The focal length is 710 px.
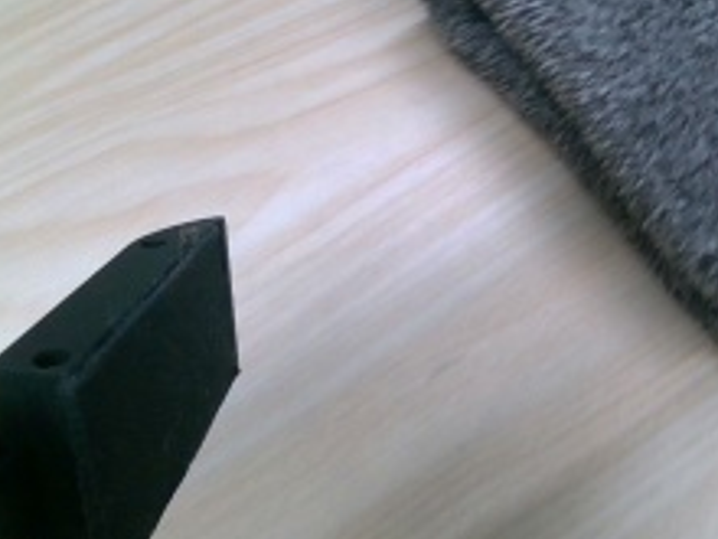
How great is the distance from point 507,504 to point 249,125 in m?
0.106

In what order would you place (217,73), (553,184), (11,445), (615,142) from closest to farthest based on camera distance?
(11,445)
(615,142)
(553,184)
(217,73)

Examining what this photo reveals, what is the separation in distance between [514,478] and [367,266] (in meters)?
0.055

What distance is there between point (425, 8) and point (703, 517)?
14.1 cm

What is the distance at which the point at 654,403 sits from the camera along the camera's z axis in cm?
14.2

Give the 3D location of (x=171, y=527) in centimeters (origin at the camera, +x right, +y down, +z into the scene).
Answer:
(-3.4, 4.8, 14.2)

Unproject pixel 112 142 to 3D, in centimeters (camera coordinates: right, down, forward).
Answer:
(-5.9, -3.1, 17.9)

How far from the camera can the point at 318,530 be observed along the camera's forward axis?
139 mm

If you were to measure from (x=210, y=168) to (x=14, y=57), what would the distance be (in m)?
0.064

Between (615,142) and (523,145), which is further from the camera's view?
(523,145)

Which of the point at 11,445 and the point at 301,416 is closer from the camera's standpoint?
the point at 11,445

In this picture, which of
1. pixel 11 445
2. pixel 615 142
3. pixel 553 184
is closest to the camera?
pixel 11 445

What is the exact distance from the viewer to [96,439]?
0.070 meters

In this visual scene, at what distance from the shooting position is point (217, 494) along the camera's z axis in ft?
0.471

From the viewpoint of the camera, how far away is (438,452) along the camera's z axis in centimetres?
14.2

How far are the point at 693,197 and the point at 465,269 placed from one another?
0.168ft

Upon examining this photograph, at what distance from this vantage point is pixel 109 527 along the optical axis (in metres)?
0.072

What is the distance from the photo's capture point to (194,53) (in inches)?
7.43

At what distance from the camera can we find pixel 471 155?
6.67 inches

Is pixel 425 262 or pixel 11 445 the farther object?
pixel 425 262

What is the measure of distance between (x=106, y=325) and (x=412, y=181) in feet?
0.345

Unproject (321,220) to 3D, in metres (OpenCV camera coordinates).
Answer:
(-0.008, -0.011, 0.165)

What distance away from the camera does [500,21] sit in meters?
0.159
